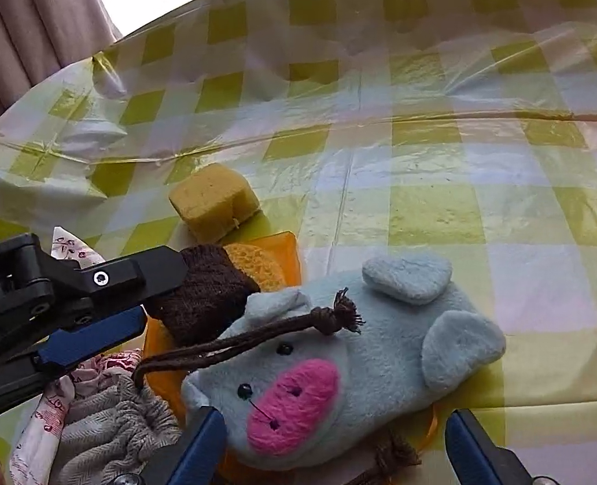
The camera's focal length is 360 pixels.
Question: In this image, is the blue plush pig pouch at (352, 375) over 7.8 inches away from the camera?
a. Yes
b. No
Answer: b. No

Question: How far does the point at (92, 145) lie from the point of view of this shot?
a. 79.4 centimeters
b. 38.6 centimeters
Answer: b. 38.6 centimeters

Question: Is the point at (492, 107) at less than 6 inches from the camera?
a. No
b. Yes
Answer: a. No

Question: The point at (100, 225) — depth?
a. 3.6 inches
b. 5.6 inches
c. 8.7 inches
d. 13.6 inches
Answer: d. 13.6 inches

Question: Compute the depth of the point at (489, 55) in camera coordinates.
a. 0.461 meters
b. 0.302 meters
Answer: b. 0.302 meters

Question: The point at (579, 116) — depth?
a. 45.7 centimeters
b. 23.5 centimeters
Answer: b. 23.5 centimeters

